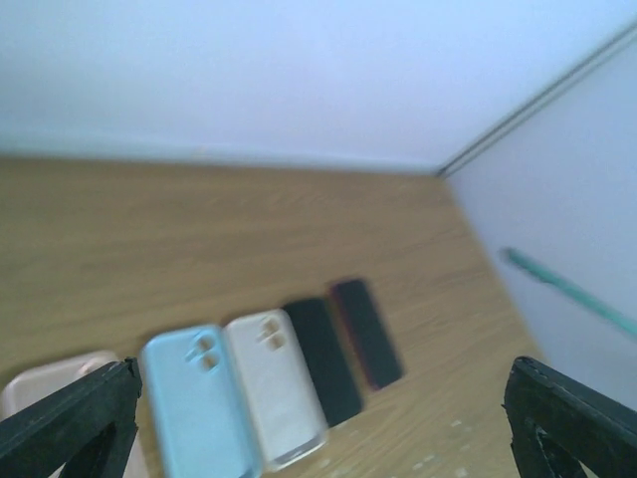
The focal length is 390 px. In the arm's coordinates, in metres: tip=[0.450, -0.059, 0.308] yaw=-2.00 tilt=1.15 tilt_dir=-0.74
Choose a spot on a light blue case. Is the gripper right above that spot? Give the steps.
Light blue case: at (200, 413)
Spot straight below the gripper: (104, 472)
Error right in the image ~ 0.067 m
Error up in the image ~ 0.050 m
Image right, in the arm's axes = (cos(yaw), sin(yaw)) = (cos(-2.00), sin(-2.00)) = (-0.416, -0.909)
Image up, in the arm's axes = (-sin(yaw), cos(yaw)) = (0.909, -0.416)
Move = error right * image right + error up * image up = 0.067 * (-0.416, -0.909) + 0.050 * (0.909, -0.416) = (0.018, -0.082) m
Target = tip + move = (0.450, -0.059) + (0.018, -0.082) = (0.468, -0.141) m
Distance to move = sqrt(0.018**2 + (-0.082)**2) = 0.084 m
Lined up (within 0.02 m)? 0.084 >= 0.02, so no
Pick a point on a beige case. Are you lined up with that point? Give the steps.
Beige case: at (38, 382)
Spot straight below the gripper: (104, 472)
Error right in the image ~ -0.064 m
Error up in the image ~ 0.059 m
Image right, in the arm's axes = (cos(yaw), sin(yaw)) = (cos(-2.00), sin(-2.00)) = (-0.416, -0.909)
Image up, in the arm's axes = (-sin(yaw), cos(yaw)) = (0.909, -0.416)
Move = error right * image right + error up * image up = -0.064 * (-0.416, -0.909) + 0.059 * (0.909, -0.416) = (0.080, 0.034) m
Target = tip + move = (0.450, -0.059) + (0.080, 0.034) = (0.530, -0.025) m
Distance to move = sqrt(0.080**2 + 0.034**2) = 0.087 m
Lined up (within 0.02 m)? 0.087 >= 0.02, so no
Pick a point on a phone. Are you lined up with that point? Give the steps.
Phone: at (289, 420)
Spot straight below the gripper: (104, 472)
Error right in the image ~ 0.162 m
Error up in the image ~ 0.053 m
Image right, in the arm's axes = (cos(yaw), sin(yaw)) = (cos(-2.00), sin(-2.00)) = (-0.416, -0.909)
Image up, in the arm's axes = (-sin(yaw), cos(yaw)) = (0.909, -0.416)
Move = error right * image right + error up * image up = 0.162 * (-0.416, -0.909) + 0.053 * (0.909, -0.416) = (-0.019, -0.169) m
Target = tip + move = (0.450, -0.059) + (-0.019, -0.169) = (0.431, -0.228) m
Distance to move = sqrt((-0.019)**2 + (-0.169)**2) = 0.170 m
Lined up (within 0.02 m)? 0.170 >= 0.02, so no
